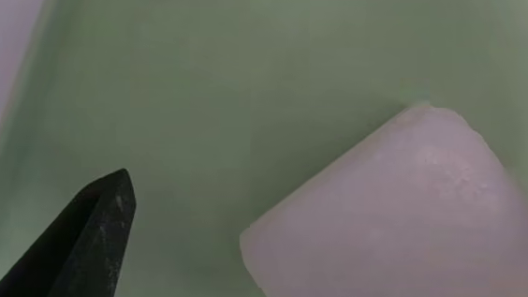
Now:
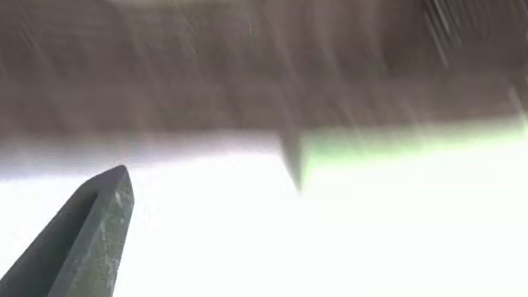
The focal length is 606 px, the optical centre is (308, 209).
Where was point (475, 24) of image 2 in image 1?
out of view
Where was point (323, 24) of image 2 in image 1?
out of view
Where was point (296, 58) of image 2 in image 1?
out of view
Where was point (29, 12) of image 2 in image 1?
out of view
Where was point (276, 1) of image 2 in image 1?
out of view
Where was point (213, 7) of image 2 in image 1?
out of view
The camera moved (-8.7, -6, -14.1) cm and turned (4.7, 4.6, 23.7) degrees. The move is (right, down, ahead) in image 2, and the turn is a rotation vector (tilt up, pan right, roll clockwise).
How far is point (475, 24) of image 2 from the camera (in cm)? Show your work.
Match in image 1: out of view, so can't triangulate
Depth ≈ 26.5 cm
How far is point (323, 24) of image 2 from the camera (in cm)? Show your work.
Match in image 1: out of view, so can't triangulate
Depth ≈ 29.1 cm
